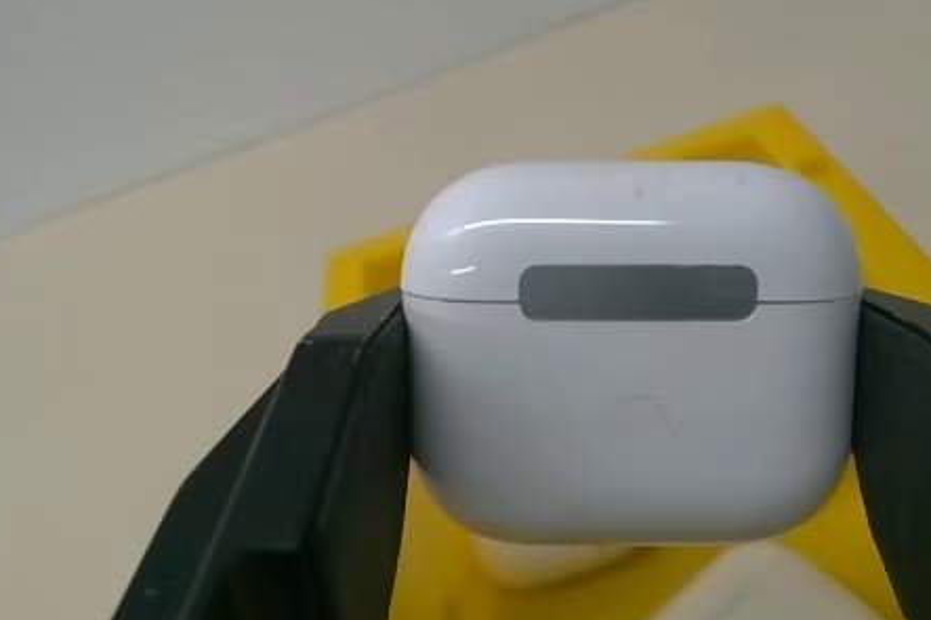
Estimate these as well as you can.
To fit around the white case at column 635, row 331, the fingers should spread 4.6 cm.
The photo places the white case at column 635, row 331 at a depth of 8.4 cm.
